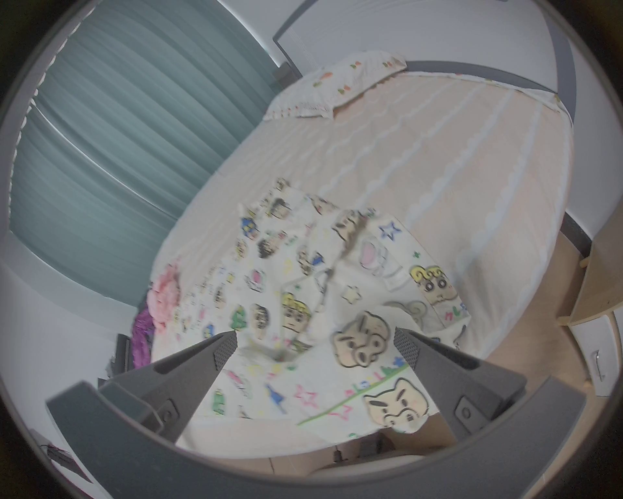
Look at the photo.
### From the camera's point of view, is the spot at column 411, row 335 more than 20 cm away?
no

